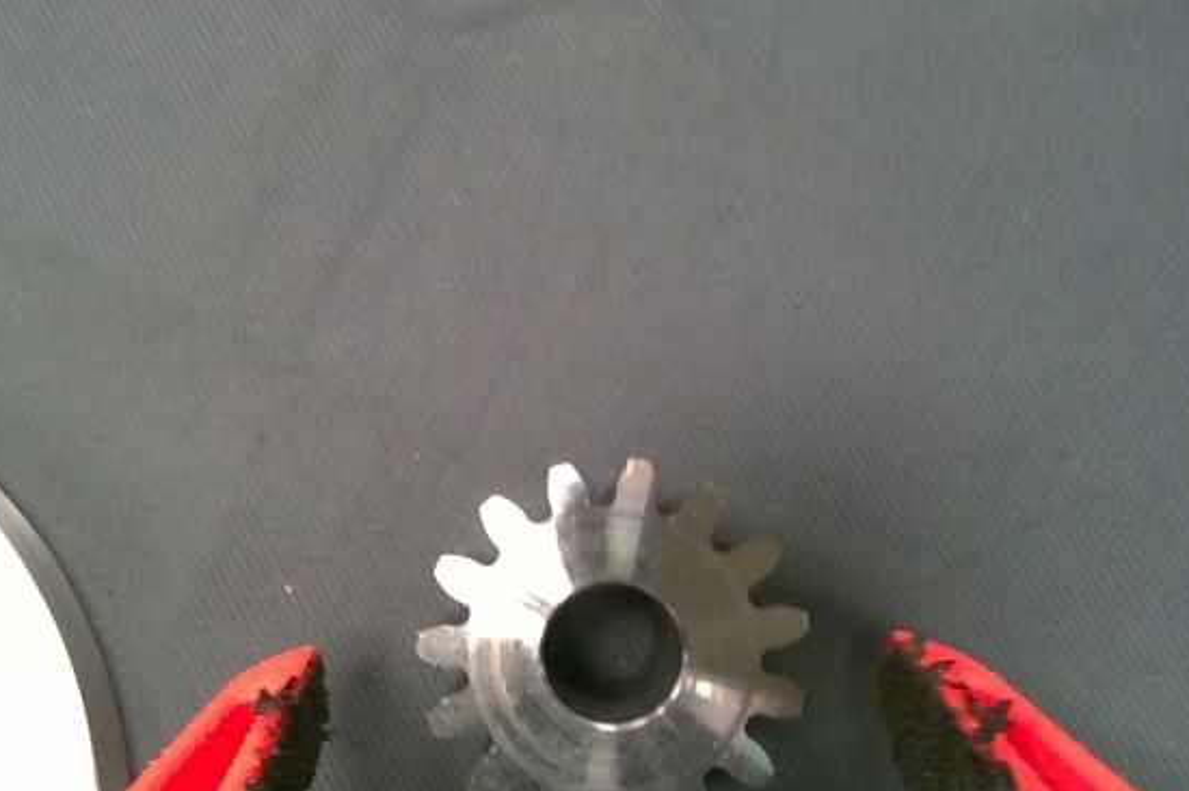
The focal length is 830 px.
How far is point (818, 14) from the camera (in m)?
0.116
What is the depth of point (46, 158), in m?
0.117
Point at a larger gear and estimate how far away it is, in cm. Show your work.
Pixel: (621, 746)
Edges: (438, 578), (744, 721)
Size in the image = sqrt((744 - 438)^2 + (721 - 578)^2) = 338 px
Real size: about 4.2 cm
Depth = focal length * real size / size in the image = 830 * 4.2 / 338 = 10.3 cm
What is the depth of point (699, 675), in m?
0.099
